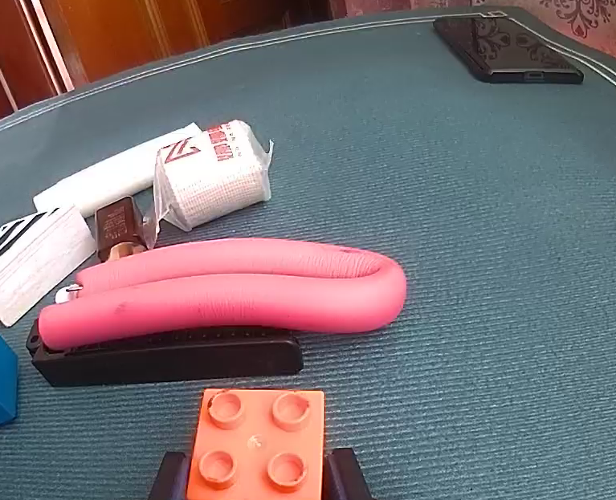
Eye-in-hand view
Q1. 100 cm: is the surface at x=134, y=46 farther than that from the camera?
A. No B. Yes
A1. A

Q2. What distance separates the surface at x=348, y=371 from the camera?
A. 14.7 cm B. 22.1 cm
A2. A

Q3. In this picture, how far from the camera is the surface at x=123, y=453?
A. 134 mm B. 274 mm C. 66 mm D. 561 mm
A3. A

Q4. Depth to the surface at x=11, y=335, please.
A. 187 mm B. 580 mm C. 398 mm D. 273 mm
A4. A

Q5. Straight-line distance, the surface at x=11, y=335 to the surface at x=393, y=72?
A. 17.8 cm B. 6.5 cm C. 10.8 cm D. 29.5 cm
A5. D

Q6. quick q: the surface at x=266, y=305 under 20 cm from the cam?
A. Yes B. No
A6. A

